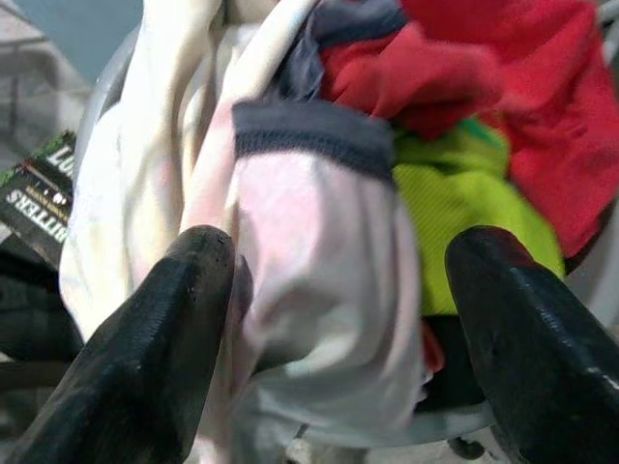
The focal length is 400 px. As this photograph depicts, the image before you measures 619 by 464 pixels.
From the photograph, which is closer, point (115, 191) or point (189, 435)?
point (189, 435)

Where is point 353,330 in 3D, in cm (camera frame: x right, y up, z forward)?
(1.1, -2.5, 9.9)

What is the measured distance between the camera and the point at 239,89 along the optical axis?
0.506ft

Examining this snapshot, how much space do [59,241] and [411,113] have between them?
69.7 centimetres

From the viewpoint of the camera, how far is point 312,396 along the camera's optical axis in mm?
116

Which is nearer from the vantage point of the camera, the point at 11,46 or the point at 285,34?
the point at 285,34

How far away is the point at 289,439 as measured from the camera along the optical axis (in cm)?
15.3

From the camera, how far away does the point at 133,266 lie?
0.457ft

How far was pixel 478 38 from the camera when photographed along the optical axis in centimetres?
20.7

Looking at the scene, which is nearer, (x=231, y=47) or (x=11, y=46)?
(x=231, y=47)

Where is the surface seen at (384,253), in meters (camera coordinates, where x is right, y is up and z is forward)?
(0.020, -0.006, 0.108)

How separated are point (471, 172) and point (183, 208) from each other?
13.0 cm

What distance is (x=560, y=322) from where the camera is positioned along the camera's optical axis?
6.1 cm

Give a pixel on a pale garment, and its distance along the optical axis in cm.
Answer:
(319, 262), 9.1 cm

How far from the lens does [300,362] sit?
102 mm

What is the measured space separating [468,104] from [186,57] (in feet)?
0.390

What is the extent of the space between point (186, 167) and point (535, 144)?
190 millimetres

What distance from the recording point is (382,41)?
0.554 feet
